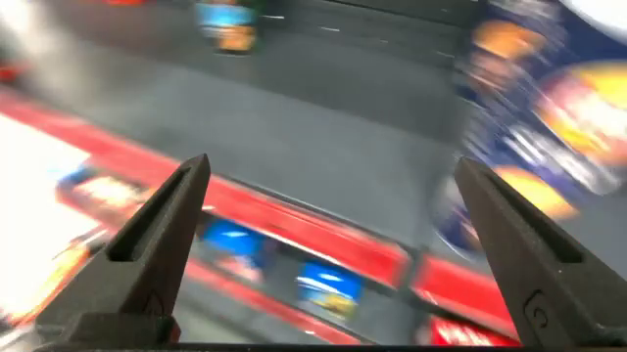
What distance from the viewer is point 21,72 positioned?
44.4cm

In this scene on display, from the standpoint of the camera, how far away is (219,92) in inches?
16.37

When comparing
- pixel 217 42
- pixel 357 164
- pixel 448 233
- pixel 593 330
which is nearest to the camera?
pixel 593 330

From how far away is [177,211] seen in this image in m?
0.09

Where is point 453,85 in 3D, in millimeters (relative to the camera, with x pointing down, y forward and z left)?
(-116, 410, -181)

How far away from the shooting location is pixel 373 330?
23.19 inches

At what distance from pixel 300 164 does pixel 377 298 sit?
0.40 meters

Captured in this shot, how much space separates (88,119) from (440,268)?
1.388 feet

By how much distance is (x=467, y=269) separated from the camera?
0.895 feet

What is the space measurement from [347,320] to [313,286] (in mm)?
119

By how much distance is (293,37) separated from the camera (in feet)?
1.58

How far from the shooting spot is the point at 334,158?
34.5 cm

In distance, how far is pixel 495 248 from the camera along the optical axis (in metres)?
0.10

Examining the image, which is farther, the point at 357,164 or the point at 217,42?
the point at 217,42

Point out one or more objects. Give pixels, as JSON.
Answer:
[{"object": "blurred blue can", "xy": [549, 127]}]

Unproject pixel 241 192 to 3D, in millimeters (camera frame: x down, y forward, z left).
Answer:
(17, 326, 72)

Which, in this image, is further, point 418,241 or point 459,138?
point 459,138

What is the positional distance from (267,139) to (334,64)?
0.16 meters
